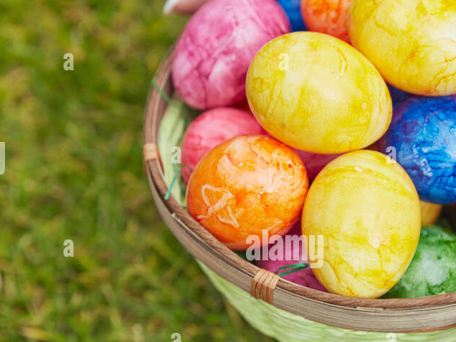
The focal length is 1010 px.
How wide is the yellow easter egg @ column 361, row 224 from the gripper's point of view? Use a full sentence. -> For the yellow easter egg @ column 361, row 224, the width is 0.044 m.
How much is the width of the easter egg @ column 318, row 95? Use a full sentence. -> Side to side, the width of the easter egg @ column 318, row 95 is about 0.044 m.
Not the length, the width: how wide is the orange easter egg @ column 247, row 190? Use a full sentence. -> The width of the orange easter egg @ column 247, row 190 is 0.041 m.
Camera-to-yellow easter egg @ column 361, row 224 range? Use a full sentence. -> The yellow easter egg @ column 361, row 224 sits 0.373 m from the camera.
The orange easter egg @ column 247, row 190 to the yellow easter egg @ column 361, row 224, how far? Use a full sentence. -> The actual distance between the orange easter egg @ column 247, row 190 and the yellow easter egg @ column 361, row 224 is close to 0.046 m.
